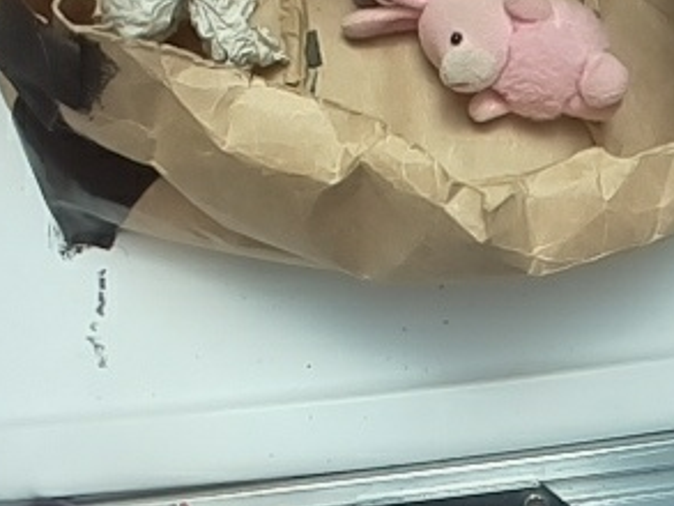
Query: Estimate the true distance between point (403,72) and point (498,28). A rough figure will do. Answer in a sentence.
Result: Point (403,72) and point (498,28) sit about 4 centimeters from each other.
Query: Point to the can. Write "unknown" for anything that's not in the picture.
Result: unknown
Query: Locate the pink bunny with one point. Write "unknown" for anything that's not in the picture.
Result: (509,42)
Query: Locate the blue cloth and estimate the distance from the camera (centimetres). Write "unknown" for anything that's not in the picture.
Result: unknown
